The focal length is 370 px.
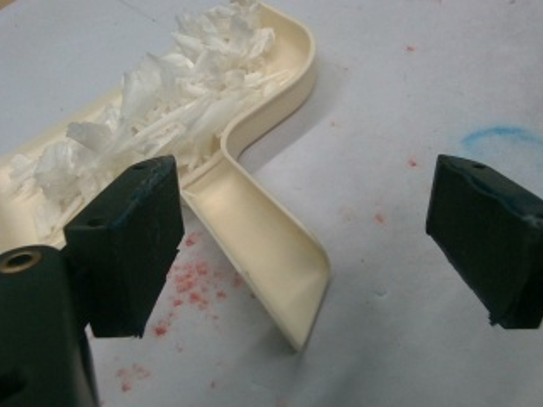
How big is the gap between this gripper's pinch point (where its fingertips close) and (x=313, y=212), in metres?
0.044

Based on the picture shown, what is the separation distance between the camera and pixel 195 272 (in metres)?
0.148

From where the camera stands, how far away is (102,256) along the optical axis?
7.3cm

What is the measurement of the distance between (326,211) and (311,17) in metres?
0.132

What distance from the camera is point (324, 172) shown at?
0.158 m

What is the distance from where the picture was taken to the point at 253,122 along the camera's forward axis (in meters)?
0.166

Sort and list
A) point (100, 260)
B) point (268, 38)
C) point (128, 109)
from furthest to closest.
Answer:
1. point (268, 38)
2. point (128, 109)
3. point (100, 260)

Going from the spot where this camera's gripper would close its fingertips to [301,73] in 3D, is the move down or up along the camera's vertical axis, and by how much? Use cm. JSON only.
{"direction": "up", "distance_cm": 5.4}

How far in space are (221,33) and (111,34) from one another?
117mm

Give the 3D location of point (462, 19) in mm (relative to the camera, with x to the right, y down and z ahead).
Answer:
(100, -96, 187)

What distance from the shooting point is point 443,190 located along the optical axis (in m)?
0.098

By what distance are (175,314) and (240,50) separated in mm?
127

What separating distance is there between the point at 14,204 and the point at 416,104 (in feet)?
0.658

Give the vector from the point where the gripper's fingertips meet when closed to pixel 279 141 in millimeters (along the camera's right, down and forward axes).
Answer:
(-6, -24, 66)

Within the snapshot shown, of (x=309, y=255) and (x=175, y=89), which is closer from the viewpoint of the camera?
(x=309, y=255)

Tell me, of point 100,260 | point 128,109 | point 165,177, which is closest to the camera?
point 100,260

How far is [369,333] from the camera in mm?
121

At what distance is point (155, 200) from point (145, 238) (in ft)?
0.034

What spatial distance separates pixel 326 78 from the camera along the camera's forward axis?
0.187 metres

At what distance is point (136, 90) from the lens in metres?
0.166

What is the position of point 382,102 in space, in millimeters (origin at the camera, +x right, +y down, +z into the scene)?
(52, -47, 170)

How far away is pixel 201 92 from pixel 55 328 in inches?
5.10

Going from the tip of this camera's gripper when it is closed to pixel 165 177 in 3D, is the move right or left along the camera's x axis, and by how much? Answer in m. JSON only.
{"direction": "left", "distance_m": 0.037}

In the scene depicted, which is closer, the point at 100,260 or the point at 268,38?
the point at 100,260

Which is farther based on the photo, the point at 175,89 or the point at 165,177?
the point at 175,89

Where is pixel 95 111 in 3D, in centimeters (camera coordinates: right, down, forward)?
(-10.1, -5.3, 21.5)

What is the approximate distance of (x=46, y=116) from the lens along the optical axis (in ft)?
0.743
